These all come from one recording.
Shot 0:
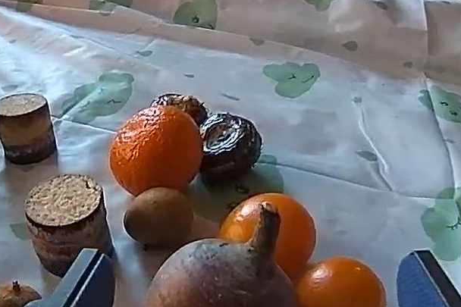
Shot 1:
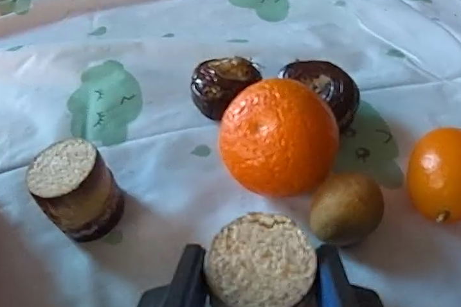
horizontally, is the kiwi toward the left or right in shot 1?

Right

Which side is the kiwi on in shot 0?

Left

